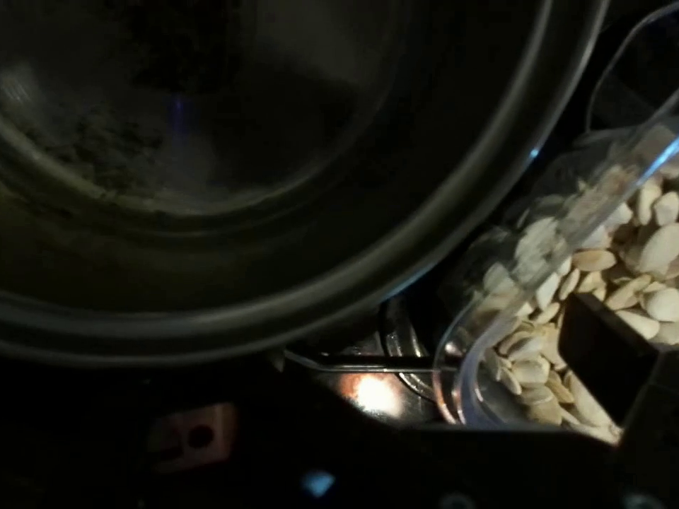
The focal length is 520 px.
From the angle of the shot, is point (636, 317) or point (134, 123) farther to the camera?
point (636, 317)

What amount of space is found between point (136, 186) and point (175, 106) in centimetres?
3.1

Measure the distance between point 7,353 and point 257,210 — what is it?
4.11 inches

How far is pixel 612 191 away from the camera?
0.161 m

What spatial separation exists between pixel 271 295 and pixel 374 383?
171mm

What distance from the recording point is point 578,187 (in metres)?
0.174

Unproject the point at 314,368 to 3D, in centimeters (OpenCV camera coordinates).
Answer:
(-1.3, 5.7, 26.0)

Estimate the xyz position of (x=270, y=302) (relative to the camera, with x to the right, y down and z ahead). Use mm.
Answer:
(-16, 11, 117)

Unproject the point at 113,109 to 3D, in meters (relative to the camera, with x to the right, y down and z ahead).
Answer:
(-0.077, -0.049, 0.174)

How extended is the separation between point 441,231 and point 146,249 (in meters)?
0.096

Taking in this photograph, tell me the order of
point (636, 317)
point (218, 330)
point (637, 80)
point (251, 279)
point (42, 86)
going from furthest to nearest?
point (637, 80), point (636, 317), point (42, 86), point (251, 279), point (218, 330)

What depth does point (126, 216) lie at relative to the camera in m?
0.178

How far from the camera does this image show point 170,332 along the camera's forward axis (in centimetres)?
11.1

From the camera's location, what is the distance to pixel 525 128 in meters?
0.114

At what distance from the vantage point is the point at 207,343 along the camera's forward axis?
0.364ft

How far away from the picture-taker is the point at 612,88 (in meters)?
0.240

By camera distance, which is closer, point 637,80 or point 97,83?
point 97,83

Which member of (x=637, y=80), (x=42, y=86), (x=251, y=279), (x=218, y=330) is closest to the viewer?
(x=218, y=330)

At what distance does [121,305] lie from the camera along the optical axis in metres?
0.117

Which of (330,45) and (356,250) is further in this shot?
(330,45)

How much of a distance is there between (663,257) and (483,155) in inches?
4.44

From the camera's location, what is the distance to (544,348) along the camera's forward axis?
0.196m

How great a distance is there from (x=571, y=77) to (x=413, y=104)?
67 millimetres
